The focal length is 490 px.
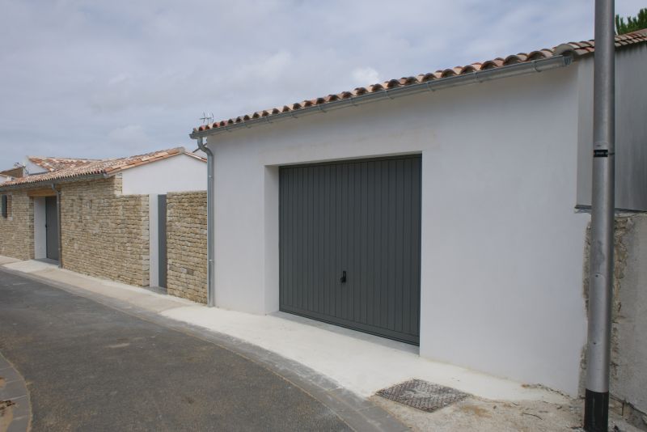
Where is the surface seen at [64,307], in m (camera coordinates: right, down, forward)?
(-4.88, 1.73, 9.20)

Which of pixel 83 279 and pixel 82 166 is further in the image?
pixel 82 166

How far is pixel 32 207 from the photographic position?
17938 mm

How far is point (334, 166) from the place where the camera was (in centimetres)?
733

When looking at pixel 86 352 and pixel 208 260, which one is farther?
pixel 208 260

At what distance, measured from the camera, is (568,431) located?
12.7 ft

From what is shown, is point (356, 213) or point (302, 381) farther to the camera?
point (356, 213)

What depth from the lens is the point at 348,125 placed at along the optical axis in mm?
6770

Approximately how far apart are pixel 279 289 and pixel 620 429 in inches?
218

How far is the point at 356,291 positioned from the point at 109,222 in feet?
28.2

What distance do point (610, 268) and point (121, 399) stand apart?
14.6 feet

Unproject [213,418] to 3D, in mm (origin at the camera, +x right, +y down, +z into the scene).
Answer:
(-960, 1775, 4281)

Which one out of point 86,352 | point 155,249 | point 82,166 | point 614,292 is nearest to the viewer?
point 614,292

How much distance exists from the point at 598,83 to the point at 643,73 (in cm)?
210

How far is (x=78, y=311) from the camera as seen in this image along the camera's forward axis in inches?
348

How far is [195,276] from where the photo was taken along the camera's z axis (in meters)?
9.80

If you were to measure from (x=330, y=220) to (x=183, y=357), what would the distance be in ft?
9.32

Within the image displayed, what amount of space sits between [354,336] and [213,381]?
7.56 ft

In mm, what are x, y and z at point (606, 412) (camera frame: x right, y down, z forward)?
(2161, 1500, 3736)

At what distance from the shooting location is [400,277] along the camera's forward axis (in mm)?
6484

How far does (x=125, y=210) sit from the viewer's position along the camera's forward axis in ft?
40.4

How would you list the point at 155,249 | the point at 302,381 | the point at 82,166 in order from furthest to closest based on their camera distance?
the point at 82,166 → the point at 155,249 → the point at 302,381

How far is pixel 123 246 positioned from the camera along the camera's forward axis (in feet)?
40.7
